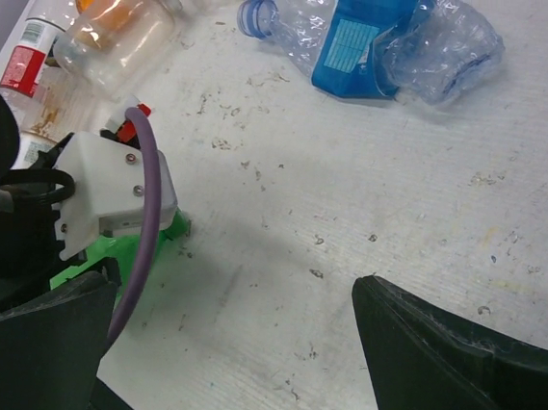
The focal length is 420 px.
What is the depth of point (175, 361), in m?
0.321
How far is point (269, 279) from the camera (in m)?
0.306
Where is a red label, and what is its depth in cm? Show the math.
Position in the image: (26, 62)
Endpoints: (7, 65), (39, 75)
Size in pixels = sqrt((39 - 7)^2 + (75 - 65)^2) = 34 px
Actual size ≈ 3.8 cm
Distance = focal length * actual size / size in pixels = 420 * 3.8 / 34 = 46.9 cm
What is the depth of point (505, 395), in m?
0.067
